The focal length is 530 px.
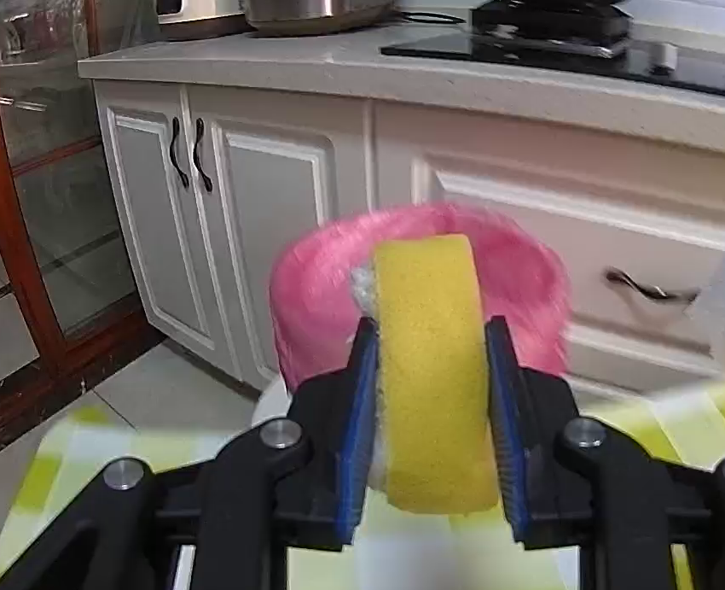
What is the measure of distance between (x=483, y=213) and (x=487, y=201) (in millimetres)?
95

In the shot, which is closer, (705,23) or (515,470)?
(515,470)

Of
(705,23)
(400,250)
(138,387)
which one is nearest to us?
(400,250)

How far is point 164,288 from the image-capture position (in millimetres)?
1174

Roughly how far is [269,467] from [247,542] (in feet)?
0.054

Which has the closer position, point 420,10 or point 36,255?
point 420,10

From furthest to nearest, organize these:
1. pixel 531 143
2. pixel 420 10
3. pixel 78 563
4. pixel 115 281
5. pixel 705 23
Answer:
pixel 115 281, pixel 420 10, pixel 705 23, pixel 531 143, pixel 78 563

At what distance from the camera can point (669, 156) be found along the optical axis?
1.395 feet

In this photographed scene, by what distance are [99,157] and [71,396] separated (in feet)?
2.098

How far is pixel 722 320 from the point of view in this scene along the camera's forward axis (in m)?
0.160

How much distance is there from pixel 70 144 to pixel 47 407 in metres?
0.689

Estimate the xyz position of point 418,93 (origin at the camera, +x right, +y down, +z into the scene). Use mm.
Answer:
(57, -214, 530)

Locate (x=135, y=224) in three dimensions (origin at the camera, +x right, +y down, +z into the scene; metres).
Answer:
(-0.524, -0.141, 1.123)

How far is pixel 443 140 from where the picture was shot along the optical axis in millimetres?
568

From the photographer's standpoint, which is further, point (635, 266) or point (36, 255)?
point (36, 255)

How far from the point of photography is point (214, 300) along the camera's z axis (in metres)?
1.051

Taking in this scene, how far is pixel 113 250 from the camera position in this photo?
4.541 feet

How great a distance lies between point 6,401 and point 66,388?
0.667ft

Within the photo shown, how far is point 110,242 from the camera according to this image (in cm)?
136.6

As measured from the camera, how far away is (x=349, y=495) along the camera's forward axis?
0.247ft

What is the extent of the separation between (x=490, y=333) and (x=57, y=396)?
1.455 meters

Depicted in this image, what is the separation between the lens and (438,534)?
0.295 meters

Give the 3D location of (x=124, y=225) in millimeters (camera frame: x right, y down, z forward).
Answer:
(-568, -142, 1156)
